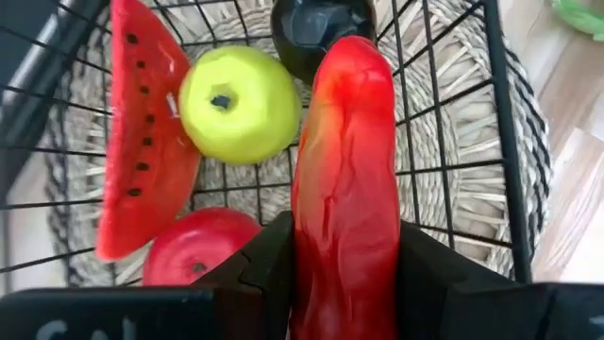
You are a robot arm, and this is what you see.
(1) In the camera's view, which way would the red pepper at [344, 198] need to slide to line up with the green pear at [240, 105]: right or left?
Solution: left
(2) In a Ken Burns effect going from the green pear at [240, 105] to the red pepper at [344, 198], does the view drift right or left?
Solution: right
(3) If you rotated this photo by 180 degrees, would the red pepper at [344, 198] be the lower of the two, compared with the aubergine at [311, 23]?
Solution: no
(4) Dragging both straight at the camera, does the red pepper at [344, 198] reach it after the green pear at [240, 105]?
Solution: no
